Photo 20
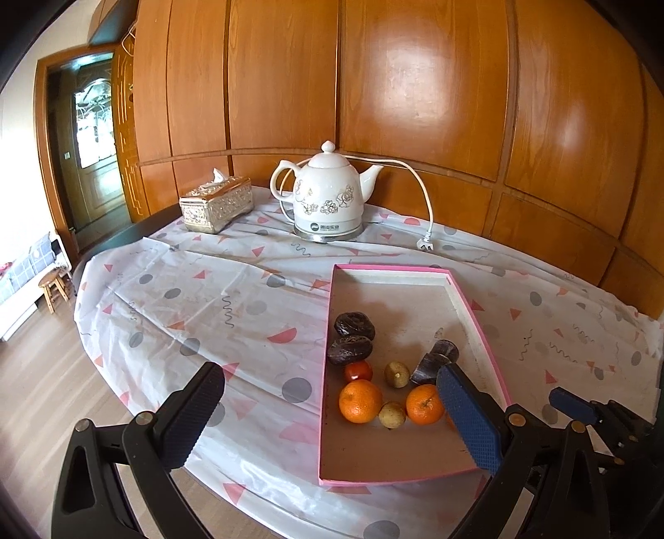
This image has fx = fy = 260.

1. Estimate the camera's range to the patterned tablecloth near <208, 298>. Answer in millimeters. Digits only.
363
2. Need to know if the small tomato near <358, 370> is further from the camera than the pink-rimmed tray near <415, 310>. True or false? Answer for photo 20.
false
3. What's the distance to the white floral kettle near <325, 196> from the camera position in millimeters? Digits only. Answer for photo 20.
454
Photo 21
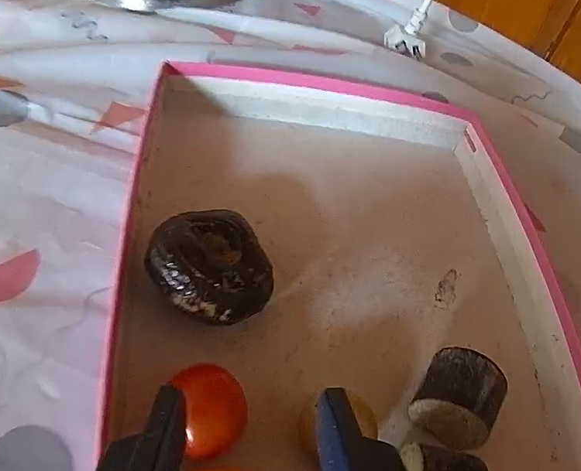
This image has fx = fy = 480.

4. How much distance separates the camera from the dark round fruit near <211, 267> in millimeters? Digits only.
158
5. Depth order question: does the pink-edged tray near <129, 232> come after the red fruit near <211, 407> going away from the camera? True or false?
true
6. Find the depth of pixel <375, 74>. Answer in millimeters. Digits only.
285
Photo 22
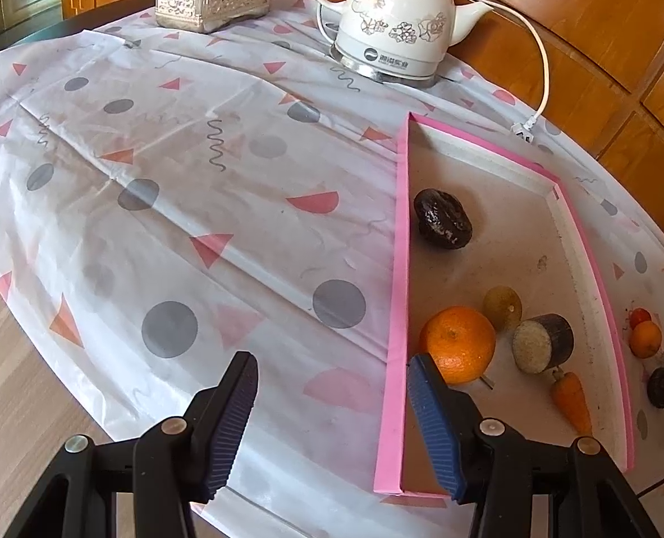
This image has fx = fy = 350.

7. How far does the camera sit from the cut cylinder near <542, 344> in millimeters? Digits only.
174
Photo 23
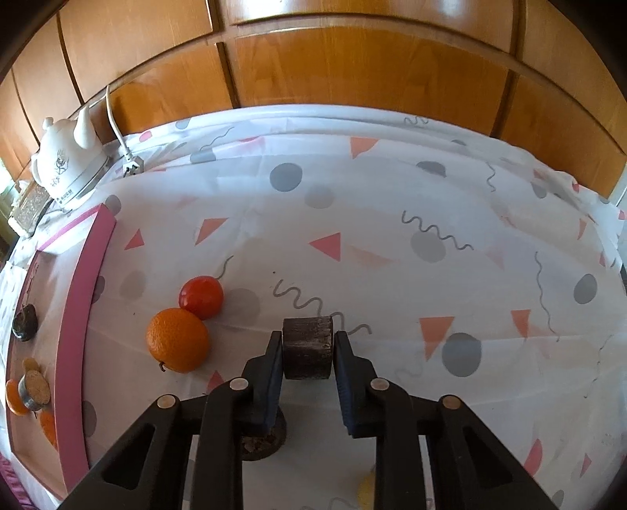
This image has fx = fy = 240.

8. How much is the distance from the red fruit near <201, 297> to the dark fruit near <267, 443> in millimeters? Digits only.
91
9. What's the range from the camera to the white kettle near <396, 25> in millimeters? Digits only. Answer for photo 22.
324
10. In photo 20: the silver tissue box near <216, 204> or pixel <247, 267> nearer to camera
pixel <247, 267>
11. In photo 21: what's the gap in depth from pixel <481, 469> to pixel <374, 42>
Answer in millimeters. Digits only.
234
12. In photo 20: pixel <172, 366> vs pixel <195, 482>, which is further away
pixel <172, 366>
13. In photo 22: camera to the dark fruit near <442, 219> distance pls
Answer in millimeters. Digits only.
209
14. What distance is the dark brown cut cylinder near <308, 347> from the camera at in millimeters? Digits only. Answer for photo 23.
110
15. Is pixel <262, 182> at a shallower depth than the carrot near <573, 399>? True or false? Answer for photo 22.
false
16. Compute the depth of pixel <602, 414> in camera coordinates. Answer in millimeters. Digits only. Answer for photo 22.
181
